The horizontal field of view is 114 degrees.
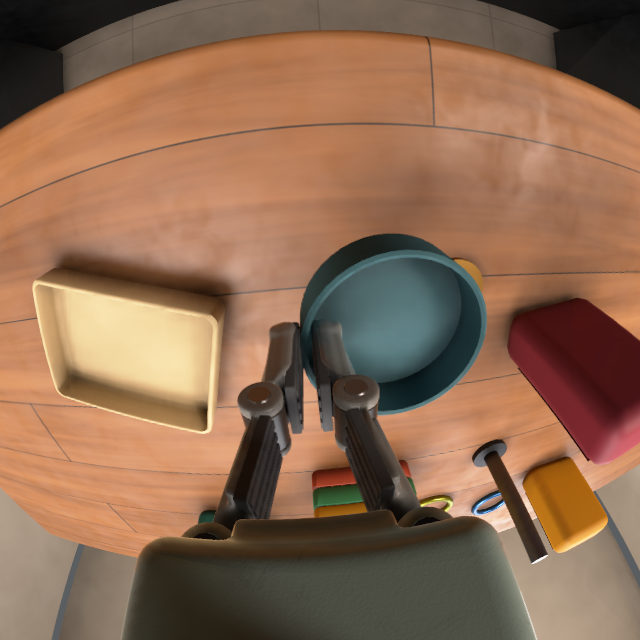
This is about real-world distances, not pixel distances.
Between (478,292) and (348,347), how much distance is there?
71 mm

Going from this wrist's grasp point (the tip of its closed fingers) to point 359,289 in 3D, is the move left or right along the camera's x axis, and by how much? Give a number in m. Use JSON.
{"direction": "right", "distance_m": 0.024}

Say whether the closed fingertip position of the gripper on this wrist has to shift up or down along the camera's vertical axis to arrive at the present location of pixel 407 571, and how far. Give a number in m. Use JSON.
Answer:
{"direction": "down", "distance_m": 0.023}

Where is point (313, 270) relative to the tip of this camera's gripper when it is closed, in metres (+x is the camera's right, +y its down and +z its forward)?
(0.001, -0.052, 0.086)

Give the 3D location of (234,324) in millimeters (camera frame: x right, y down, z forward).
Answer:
(-65, 3, 238)

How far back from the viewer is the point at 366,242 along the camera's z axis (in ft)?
0.44

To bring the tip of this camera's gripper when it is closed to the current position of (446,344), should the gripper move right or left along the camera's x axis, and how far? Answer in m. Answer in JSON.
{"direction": "right", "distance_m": 0.076}

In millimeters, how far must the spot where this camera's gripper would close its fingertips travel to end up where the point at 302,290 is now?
101

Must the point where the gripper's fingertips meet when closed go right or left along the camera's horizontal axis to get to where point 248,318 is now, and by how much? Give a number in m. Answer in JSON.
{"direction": "left", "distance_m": 0.048}

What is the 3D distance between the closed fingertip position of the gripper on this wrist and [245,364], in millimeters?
135

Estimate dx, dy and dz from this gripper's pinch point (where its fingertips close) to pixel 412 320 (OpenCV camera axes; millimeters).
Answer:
(53, -17, 26)

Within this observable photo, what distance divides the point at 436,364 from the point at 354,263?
86 mm

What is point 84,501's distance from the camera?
1.256ft

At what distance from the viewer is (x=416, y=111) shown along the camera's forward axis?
0.560 ft

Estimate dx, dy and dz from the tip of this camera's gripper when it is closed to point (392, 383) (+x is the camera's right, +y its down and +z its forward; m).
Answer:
(0.047, 0.018, 0.043)

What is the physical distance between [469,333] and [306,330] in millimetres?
83

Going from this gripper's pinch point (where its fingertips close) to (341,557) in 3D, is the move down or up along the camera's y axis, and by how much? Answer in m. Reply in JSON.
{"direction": "down", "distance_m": 0.022}

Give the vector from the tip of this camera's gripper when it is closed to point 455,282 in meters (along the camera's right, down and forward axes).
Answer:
(0.073, -0.037, 0.016)

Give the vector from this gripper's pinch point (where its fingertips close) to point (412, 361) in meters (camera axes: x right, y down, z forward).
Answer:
(0.057, 0.005, 0.039)

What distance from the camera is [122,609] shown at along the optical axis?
121.1cm
